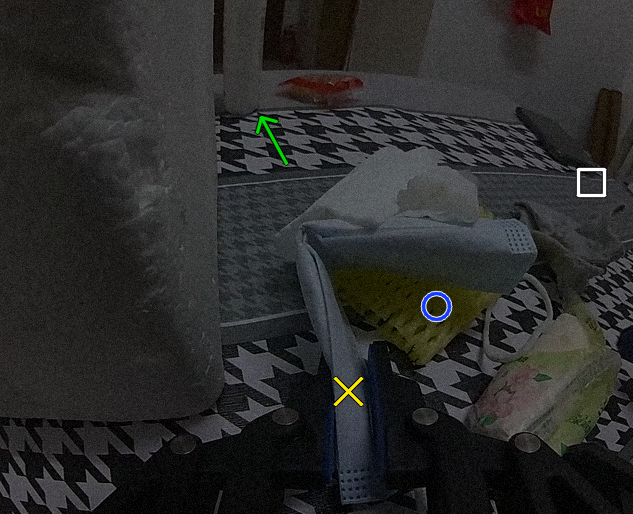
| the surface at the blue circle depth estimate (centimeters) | 13.2 |
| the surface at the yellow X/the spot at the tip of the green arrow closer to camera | surface at the yellow X |
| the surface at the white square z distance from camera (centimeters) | 28.7 |
